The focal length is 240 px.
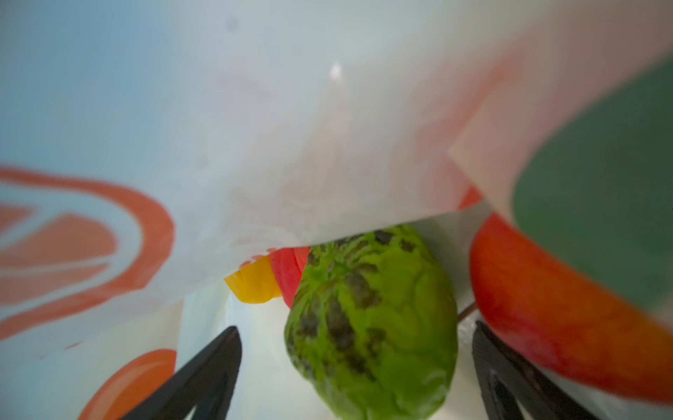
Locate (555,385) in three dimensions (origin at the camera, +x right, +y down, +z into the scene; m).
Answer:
(0.053, 0.045, 0.062)

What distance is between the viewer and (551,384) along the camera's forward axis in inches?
2.45

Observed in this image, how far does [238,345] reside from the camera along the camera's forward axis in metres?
0.088

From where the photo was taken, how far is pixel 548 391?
0.060 meters

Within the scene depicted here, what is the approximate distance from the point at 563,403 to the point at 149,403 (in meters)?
0.102

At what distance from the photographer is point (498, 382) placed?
8.1 centimetres

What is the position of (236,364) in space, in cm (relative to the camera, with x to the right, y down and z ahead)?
(-4.6, 5.8, 9.0)

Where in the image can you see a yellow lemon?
(255, 284)

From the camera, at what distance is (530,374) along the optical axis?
2.58 inches

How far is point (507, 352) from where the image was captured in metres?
0.075

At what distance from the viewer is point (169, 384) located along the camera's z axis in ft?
0.209

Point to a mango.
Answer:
(545, 319)

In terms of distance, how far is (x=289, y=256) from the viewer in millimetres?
125

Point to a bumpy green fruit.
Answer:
(371, 319)

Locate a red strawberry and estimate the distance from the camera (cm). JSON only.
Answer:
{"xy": [289, 269], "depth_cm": 12.7}
